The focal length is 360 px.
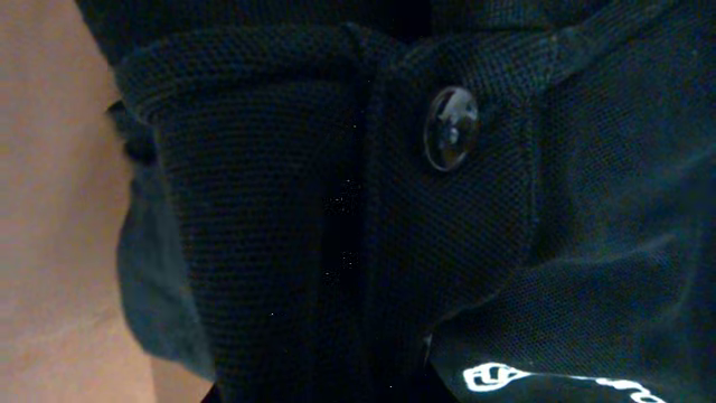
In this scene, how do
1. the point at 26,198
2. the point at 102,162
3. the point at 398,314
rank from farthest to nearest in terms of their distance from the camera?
the point at 102,162 > the point at 26,198 > the point at 398,314

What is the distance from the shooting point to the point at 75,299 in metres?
0.335

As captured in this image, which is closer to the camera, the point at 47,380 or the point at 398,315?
the point at 398,315

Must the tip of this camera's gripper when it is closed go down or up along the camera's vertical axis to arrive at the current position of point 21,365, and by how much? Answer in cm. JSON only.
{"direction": "down", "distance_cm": 10.7}

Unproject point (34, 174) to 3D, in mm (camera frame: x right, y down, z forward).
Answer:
(-275, -24, 303)

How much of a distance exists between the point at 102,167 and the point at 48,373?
0.193 meters

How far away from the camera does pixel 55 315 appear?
32.5cm

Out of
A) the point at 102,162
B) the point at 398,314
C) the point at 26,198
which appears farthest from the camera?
the point at 102,162

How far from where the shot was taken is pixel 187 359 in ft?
1.019

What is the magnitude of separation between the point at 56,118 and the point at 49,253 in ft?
0.390

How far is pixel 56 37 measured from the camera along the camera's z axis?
308 mm

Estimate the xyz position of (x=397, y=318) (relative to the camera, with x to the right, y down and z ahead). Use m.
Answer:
(0.008, 0.024, 0.074)

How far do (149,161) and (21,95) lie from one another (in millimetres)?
127

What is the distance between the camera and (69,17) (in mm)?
310

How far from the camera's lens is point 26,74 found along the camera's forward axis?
0.977ft

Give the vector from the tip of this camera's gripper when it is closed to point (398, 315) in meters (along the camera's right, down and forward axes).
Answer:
(0.009, -0.011, -0.021)

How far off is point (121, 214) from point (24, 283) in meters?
0.092

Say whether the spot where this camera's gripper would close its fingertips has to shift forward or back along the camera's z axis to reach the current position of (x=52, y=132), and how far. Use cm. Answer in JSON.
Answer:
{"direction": "forward", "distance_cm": 21.7}

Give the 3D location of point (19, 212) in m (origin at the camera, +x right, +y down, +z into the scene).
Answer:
(-0.281, 0.008, 0.297)

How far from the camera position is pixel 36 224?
0.307 m

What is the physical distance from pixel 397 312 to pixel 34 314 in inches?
15.05

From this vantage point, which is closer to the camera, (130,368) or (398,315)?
(398,315)

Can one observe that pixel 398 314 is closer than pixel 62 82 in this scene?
Yes

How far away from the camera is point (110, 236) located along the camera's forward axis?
0.354 meters

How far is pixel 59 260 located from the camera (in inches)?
12.68

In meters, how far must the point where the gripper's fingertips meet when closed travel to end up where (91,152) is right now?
0.357

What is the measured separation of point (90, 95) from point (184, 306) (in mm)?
216
